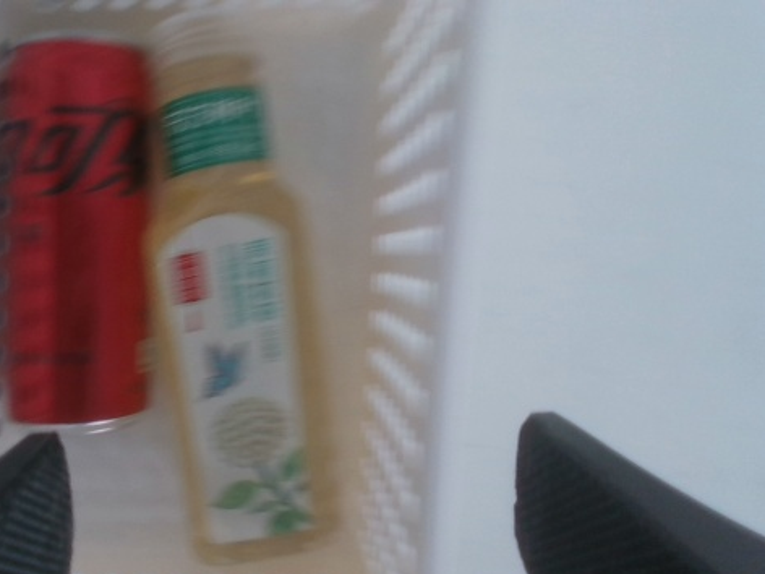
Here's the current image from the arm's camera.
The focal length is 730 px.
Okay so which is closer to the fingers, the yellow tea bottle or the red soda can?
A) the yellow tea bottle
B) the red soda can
A)
